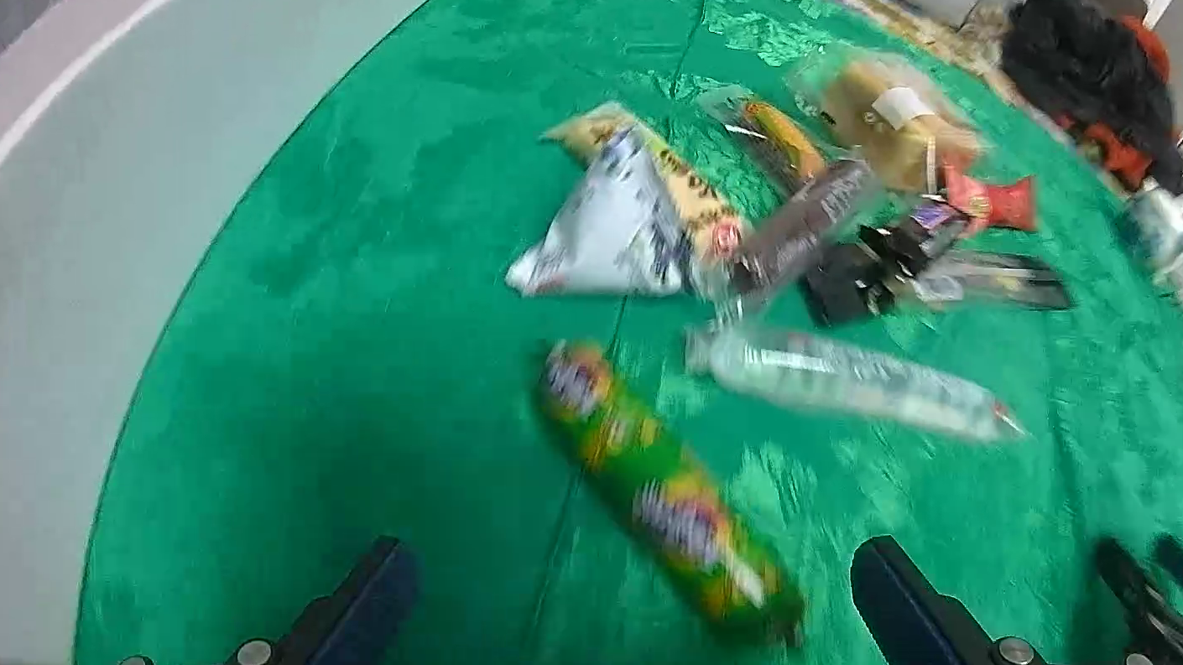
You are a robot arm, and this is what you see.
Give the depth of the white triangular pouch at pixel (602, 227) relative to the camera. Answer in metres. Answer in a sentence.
The range from the camera to the white triangular pouch at pixel (602, 227) is 0.15 m.
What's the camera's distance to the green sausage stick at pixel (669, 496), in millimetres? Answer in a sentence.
From the lens, the green sausage stick at pixel (669, 496) is about 123 mm away.
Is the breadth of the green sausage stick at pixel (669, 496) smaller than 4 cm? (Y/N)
Y
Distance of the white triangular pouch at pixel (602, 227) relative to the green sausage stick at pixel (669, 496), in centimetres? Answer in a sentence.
Between the green sausage stick at pixel (669, 496) and the white triangular pouch at pixel (602, 227), the distance is 8 cm.
